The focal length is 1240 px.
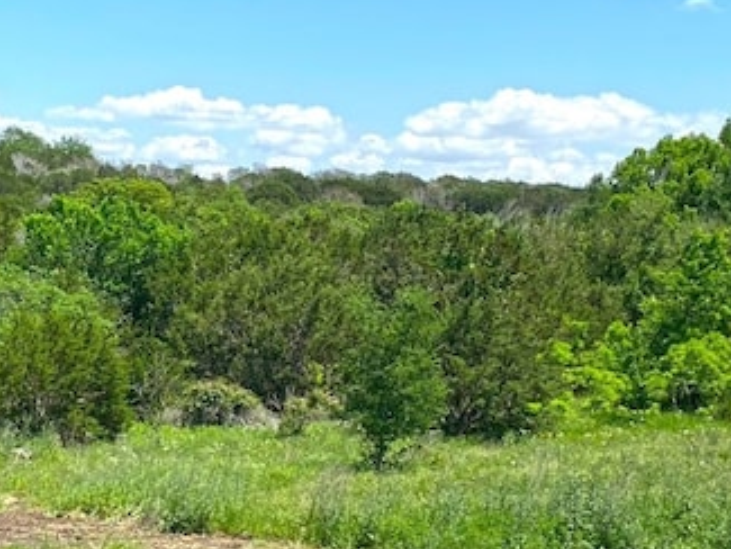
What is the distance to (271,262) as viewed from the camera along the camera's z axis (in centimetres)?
3876

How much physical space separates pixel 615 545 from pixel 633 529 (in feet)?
0.84

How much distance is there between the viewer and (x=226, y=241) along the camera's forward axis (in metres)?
40.0

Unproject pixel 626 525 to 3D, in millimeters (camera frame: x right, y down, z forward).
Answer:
(2757, 2654, 13183)

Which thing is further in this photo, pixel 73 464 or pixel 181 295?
pixel 181 295

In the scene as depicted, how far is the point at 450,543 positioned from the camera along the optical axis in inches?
522

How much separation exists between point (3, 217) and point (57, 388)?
908 inches

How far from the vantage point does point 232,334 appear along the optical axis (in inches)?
1456

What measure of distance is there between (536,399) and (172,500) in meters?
15.7

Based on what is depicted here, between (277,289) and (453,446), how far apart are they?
40.9ft

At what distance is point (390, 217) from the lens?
4439cm

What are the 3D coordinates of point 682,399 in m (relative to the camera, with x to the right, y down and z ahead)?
(8.93, 3.52, 35.28)

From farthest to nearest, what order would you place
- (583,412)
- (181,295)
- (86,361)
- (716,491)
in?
1. (181,295)
2. (583,412)
3. (86,361)
4. (716,491)

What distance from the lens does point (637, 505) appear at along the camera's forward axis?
14.1 metres

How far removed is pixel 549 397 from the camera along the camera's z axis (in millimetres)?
30605

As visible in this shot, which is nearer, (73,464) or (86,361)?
(73,464)

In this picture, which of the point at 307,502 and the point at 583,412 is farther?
the point at 583,412

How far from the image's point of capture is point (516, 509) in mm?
13990

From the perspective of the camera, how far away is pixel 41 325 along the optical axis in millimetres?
26500

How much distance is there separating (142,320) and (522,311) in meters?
14.8

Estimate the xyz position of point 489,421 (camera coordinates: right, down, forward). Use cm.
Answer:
(299, 356, 3010)

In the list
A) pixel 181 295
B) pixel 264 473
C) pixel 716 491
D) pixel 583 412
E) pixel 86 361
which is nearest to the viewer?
pixel 716 491

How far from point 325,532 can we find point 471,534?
2.03 meters
